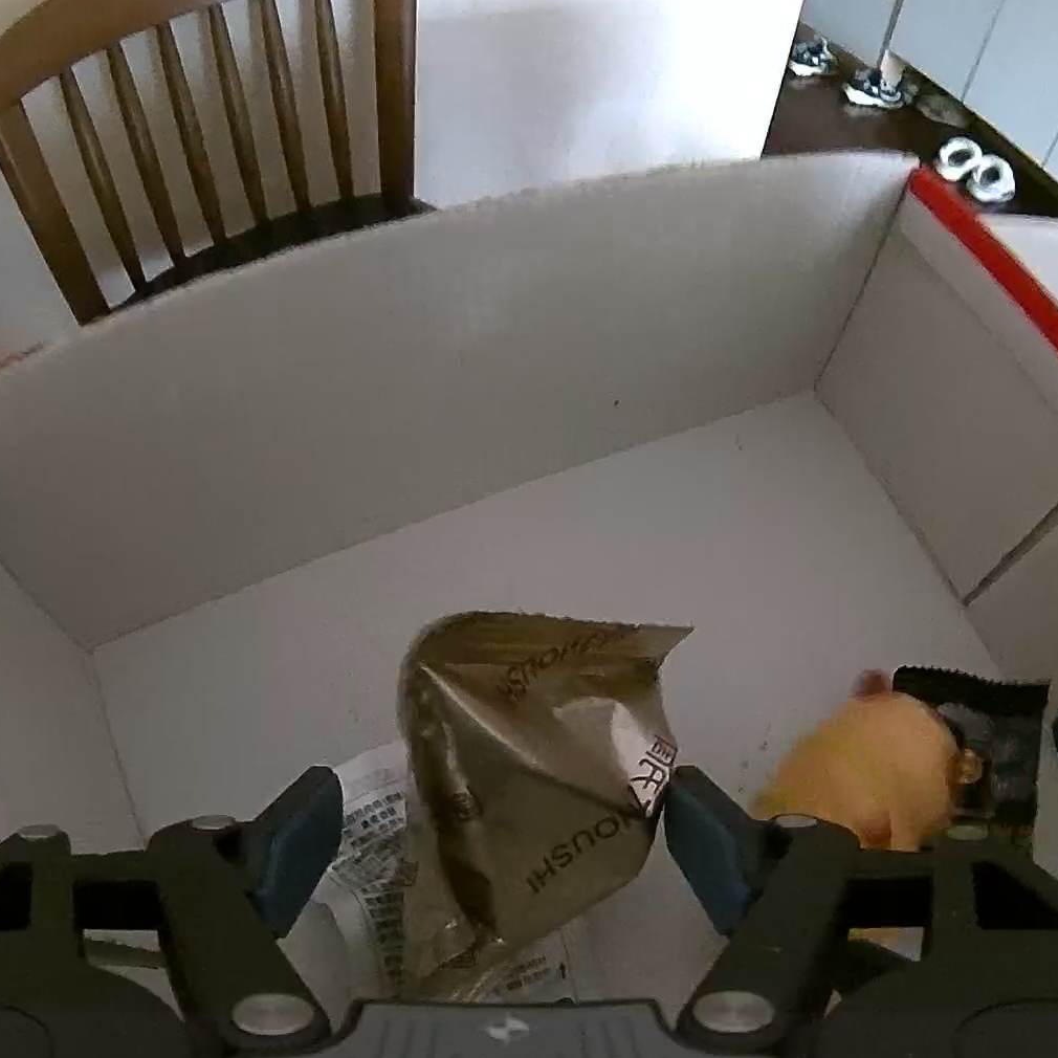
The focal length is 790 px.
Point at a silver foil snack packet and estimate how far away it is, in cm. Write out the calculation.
Position in the image: (545, 768)
Endpoints: (519, 951), (547, 616)
Span in the image = √((547 − 519)² + (951 − 616)²) = 336 px
Physical span ≈ 5.7 cm
Depth = focal length × physical span / span in the image = 790 × 5.7 / 336 = 13.4 cm
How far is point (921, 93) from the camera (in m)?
1.81
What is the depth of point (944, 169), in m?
1.68
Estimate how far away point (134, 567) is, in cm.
19.3
